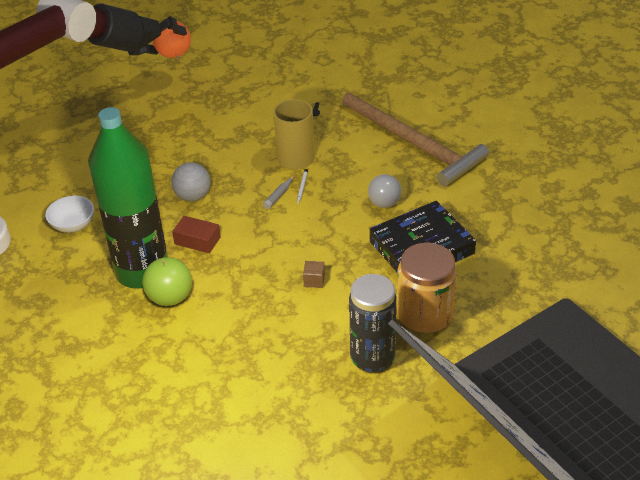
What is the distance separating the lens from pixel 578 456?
140.1cm

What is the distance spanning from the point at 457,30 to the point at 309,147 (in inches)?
20.49

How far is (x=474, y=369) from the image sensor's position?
151.5 cm

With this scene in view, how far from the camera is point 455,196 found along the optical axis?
1.80 metres

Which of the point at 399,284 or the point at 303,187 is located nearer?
the point at 399,284

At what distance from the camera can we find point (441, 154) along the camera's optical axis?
185.7 centimetres

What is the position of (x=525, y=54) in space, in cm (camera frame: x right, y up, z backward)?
(41.1, 37.1, -210.7)

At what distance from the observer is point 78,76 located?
2104 millimetres

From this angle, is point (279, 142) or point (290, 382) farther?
point (279, 142)

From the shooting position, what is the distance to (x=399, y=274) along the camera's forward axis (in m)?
1.54

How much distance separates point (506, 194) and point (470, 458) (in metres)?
0.55

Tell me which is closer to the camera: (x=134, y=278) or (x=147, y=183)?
(x=147, y=183)

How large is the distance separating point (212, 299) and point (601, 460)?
0.63 m

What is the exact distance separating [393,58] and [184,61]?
16.59 inches

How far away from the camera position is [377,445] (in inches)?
56.68

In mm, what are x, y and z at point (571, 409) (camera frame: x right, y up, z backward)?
(347, -234, -1456)

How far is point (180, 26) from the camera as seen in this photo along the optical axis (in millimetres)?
1968
